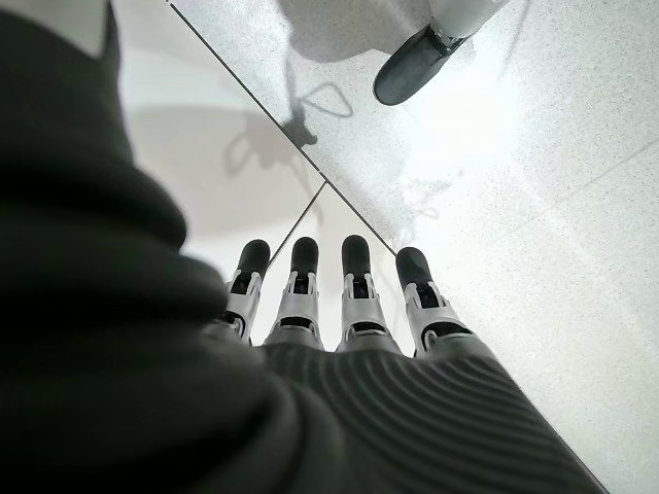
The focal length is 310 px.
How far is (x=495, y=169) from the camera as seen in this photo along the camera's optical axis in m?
0.507

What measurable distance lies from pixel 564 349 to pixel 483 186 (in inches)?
14.83

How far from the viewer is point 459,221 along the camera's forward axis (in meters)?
0.550

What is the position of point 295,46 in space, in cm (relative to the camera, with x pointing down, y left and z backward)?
(-32.7, 1.3, -48.9)

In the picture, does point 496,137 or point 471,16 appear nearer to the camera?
point 471,16

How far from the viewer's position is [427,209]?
55.1 cm

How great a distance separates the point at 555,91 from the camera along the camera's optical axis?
1.479 ft

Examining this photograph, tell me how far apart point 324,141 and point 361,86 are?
103mm

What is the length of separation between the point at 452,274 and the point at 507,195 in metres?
0.167

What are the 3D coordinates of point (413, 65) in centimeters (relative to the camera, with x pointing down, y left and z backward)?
(-26.8, -16.0, -44.1)

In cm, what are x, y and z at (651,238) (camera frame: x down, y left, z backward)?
(-2.0, -59.5, -50.4)

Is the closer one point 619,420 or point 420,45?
point 420,45

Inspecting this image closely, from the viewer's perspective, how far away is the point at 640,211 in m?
0.492

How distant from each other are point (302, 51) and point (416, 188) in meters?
0.297

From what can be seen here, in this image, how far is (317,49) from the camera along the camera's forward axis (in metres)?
0.485

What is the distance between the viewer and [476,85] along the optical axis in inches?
18.43

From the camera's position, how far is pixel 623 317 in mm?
562

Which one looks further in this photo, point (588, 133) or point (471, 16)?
point (588, 133)

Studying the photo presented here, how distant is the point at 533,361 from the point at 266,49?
0.773 m

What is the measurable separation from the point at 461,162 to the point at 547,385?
0.500 meters

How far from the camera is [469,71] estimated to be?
0.463 metres
